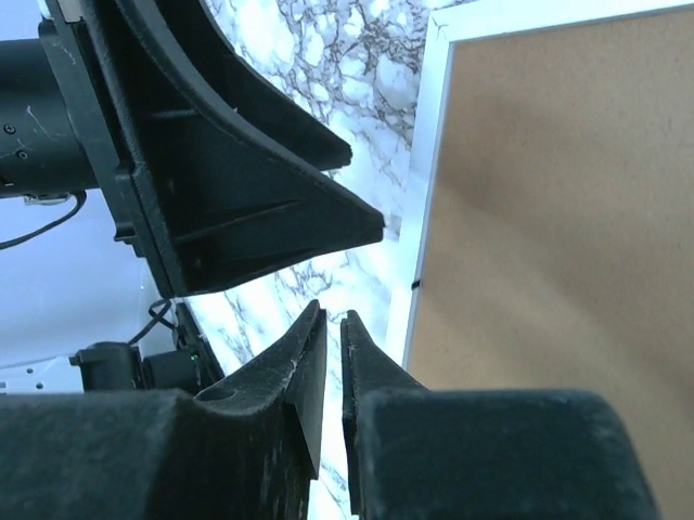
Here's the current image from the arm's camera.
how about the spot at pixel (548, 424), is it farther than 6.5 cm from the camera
no

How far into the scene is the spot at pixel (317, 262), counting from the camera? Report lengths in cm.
Its depth is about 32.2 cm.

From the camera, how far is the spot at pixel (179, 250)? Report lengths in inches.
That's 5.6 in.

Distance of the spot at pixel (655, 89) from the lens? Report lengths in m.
It's roughly 0.140 m from the lens.

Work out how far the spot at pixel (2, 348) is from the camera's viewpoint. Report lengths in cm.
68.9 cm or so.

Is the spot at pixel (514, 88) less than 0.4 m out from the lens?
yes

